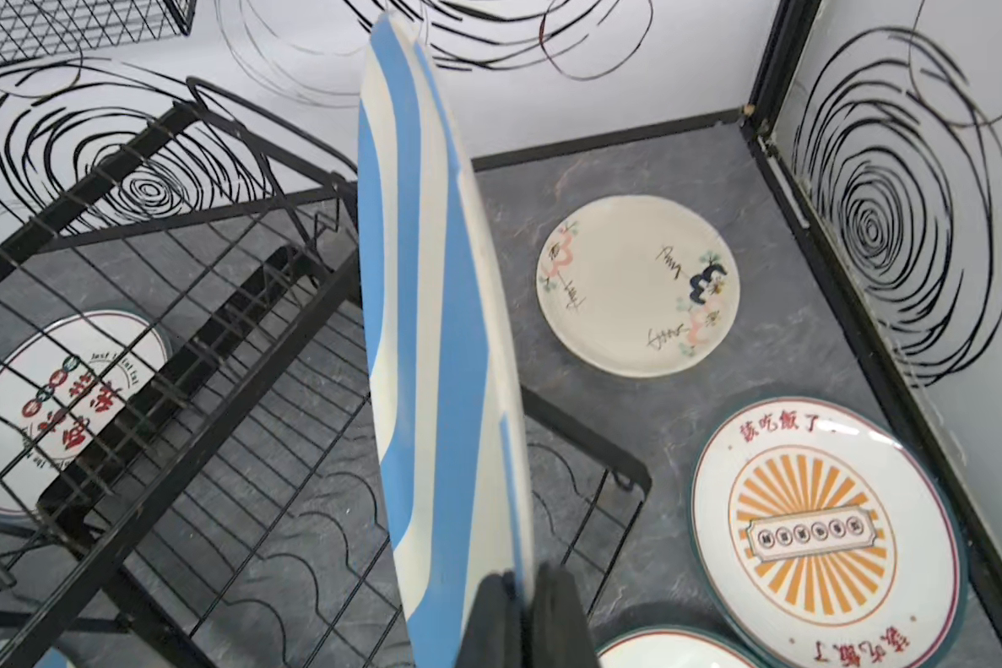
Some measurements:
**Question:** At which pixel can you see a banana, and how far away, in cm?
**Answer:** This photo doesn't show any banana.

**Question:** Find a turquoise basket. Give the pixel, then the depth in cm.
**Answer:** I can't see the turquoise basket here.

**Question:** Planning a pinch grasp: is the floral plate narrower than the 10cm finger gap? True or false?
**Answer:** false

